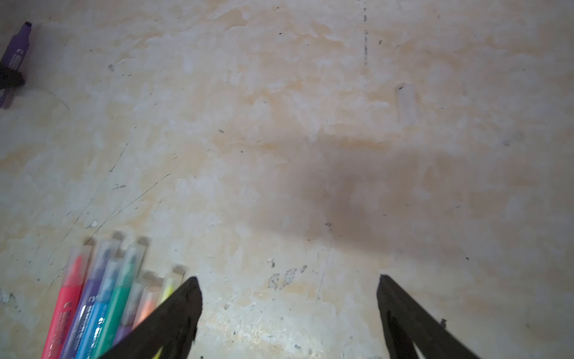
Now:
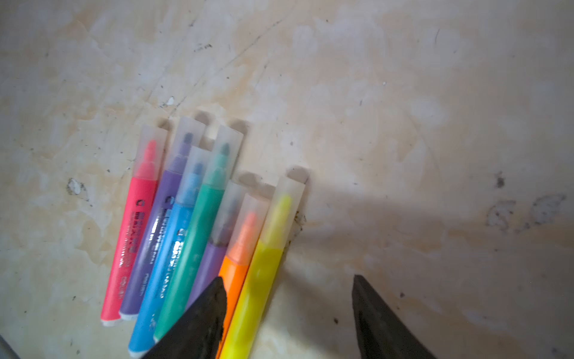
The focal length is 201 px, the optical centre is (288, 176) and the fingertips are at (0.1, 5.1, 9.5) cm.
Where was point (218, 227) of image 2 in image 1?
[126, 314]
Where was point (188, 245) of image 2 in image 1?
[104, 329]
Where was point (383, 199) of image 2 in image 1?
[224, 279]
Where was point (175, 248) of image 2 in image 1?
[95, 333]
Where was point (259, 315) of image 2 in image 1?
out of view
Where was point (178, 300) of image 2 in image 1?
out of view
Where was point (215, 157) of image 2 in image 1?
[125, 265]
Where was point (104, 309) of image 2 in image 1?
out of view
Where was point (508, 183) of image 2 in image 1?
[276, 265]
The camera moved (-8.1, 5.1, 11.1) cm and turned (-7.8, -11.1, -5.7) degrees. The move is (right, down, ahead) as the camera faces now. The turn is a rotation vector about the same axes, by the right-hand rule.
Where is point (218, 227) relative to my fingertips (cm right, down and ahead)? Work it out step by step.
Match in image 1: (126, 314)
Lens distortion: small
With the camera's turn undone = (126, 314) rotated by (7.8, 11.1, 5.7) degrees = (181, 252)
Shift in x = 181 - 218 = -37 px
Pixels from centre = 181 - 288 = -107 px
Depth = (focal length * move right - pixels from centre * move ahead) / shift = (201 * (-8.1) - (-107) * 11.1) / (-37) = (-1628.1 - (-1187.7)) / (-37) = -440.4 / (-37) = 11.9 cm
Right of the camera: about -4.2 cm
Down from the camera: about 2.8 cm
From the fingertips = (right, down, depth) - fingertips = (-4.2, 2.8, 11.9) - (0.1, 5.1, 9.5) = (-4.3, -2.3, 2.4) cm
Between the fingers? no
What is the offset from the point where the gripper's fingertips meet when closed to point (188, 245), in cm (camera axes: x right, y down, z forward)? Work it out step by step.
Match in image 1: (104, 329)
Lens distortion: small
With the camera's turn undone = (104, 329) rotated by (7.8, 11.1, 5.7) degrees = (166, 260)
Shift in x = 166 - 188 = -22 px
Pixels from centre = 166 - 288 = -122 px
Depth = (focal length * move right - pixels from centre * move ahead) / shift = (201 * (-8.1) - (-122) * 11.1) / (-22) = (-1628.1 - (-1354.2)) / (-22) = -273.9 / (-22) = 12.4 cm
Right of the camera: about -6.2 cm
Down from the camera: about 3.9 cm
From the fingertips = (right, down, depth) - fingertips = (-6.2, 3.9, 12.4) - (0.1, 5.1, 9.5) = (-6.3, -1.2, 2.9) cm
Between the fingers? no
